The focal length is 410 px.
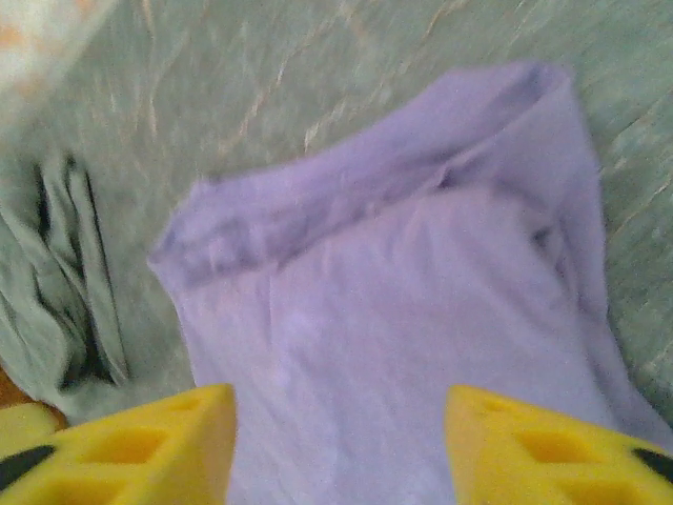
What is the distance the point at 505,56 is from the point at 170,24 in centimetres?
20.8

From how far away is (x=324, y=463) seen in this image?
0.710ft

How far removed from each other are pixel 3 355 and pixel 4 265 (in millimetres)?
147

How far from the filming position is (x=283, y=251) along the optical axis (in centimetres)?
24.5

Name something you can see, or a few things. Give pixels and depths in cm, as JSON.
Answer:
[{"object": "taupe garment", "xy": [63, 285], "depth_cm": 37.3}, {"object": "cloth", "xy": [389, 317], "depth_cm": 17.5}]

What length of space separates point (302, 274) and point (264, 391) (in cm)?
8.2

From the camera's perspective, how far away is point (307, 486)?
0.755 ft

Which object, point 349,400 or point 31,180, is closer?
point 349,400

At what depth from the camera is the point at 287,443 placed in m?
0.232

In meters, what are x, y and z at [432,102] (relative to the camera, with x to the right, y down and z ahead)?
(0.039, -0.062, 0.174)

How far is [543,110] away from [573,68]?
17mm

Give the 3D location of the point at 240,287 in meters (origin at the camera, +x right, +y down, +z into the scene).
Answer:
(-0.057, 0.022, 0.231)

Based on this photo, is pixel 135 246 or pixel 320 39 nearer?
pixel 320 39

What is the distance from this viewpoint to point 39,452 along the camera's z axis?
62 millimetres

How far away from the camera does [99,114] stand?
32.2 cm

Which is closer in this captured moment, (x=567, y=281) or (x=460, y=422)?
(x=460, y=422)

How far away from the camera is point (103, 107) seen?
317 mm

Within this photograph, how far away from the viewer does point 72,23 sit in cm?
31.6
